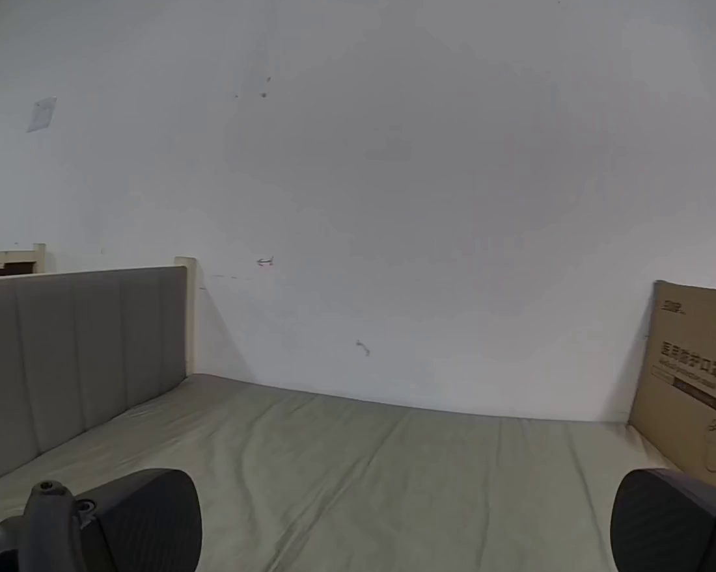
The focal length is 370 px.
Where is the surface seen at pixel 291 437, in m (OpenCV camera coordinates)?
(-0.165, 0.356, 0.825)

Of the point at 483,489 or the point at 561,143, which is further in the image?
the point at 561,143

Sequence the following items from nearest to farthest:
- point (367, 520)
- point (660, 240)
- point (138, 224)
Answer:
point (367, 520) < point (660, 240) < point (138, 224)

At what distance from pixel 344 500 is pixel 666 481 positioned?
0.654 metres

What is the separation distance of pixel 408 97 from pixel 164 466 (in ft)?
3.766

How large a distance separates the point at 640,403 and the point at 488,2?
145.5 centimetres

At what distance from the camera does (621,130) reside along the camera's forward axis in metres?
0.927

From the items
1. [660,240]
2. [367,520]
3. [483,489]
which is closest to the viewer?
[367,520]

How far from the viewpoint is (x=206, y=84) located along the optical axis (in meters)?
1.134

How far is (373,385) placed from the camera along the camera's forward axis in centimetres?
110.8

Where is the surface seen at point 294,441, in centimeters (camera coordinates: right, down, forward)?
(-15.4, 35.9, 80.6)

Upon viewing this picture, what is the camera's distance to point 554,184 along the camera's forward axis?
0.983 metres

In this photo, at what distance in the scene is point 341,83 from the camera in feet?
3.486

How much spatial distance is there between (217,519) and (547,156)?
1219mm

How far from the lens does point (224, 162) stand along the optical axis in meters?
1.138

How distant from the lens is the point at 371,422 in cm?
95.6

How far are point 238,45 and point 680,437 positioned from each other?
6.140ft

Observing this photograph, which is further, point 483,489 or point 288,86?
point 288,86

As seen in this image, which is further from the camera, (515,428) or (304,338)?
(304,338)

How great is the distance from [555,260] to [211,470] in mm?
1052

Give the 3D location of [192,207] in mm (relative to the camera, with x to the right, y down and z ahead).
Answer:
(-560, -264, 1165)

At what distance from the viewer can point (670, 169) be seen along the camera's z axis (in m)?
0.901

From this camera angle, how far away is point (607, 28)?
0.896m
